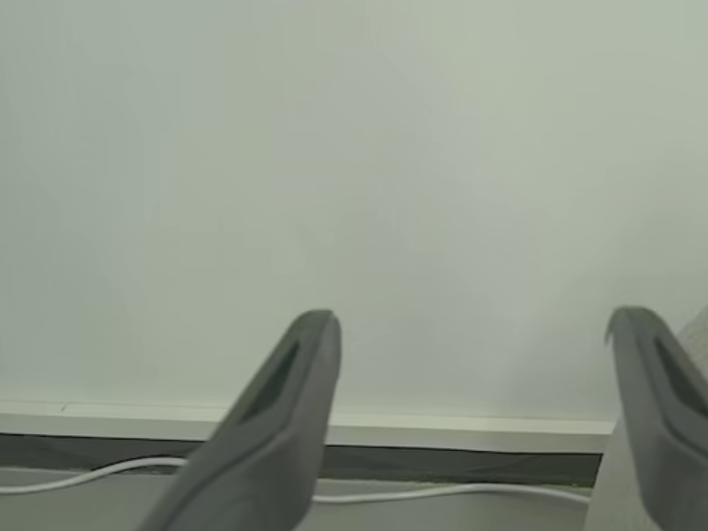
(1) The point at x=14, y=201 or the point at x=344, y=495, farther from camera?
Solution: point at x=344, y=495
(2) The point at x=589, y=45 or the point at x=155, y=302: which one is nearer the camera?
Solution: point at x=589, y=45
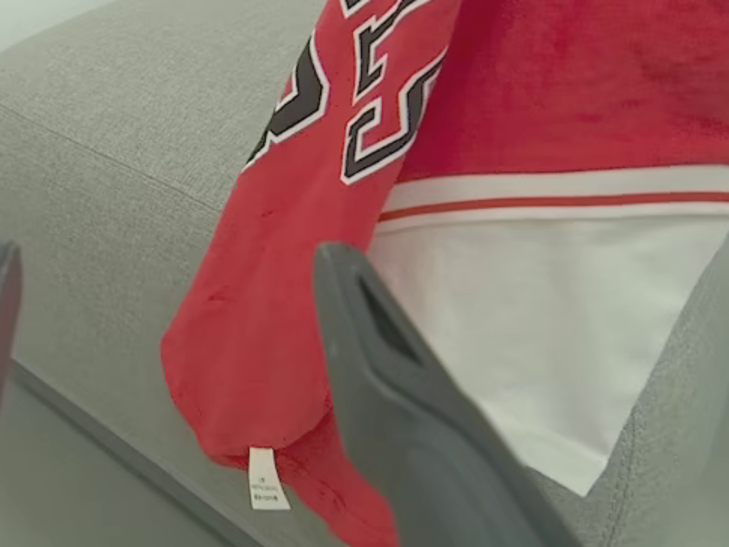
(3) The sofa at x=111, y=99 or the point at x=143, y=508: which one is nearer the camera?
Solution: sofa at x=111, y=99
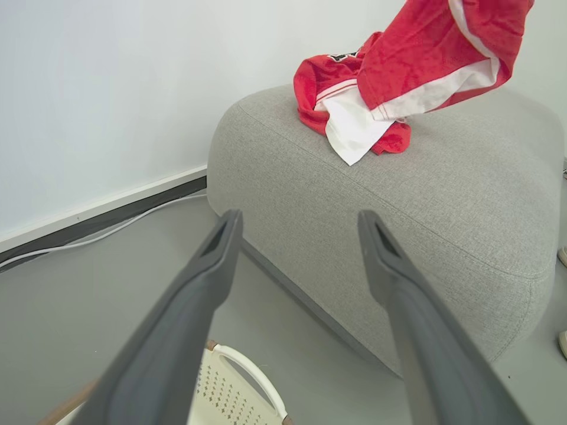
(4) The shorts at x=432, y=47 or the jersey at x=346, y=112: which one is nearer the camera?
Solution: shorts
